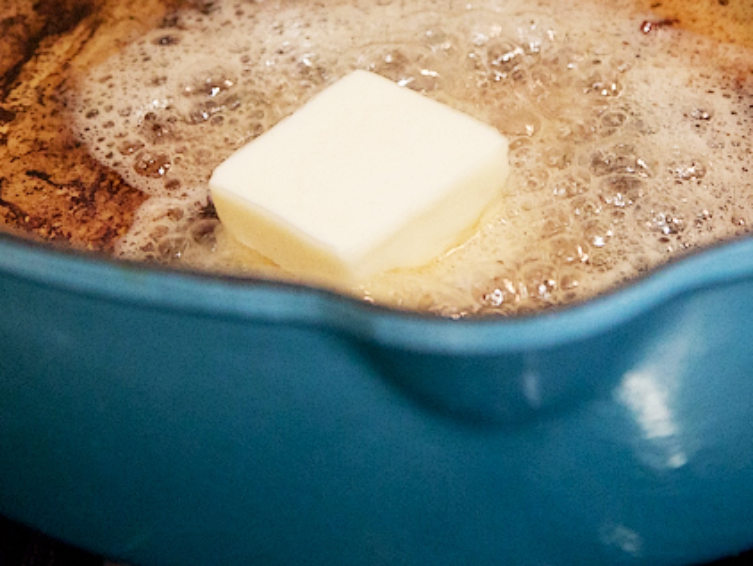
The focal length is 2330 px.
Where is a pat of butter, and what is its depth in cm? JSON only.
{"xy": [361, 183], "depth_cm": 36.7}
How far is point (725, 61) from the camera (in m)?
0.420
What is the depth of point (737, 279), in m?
0.281
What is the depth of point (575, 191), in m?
0.391
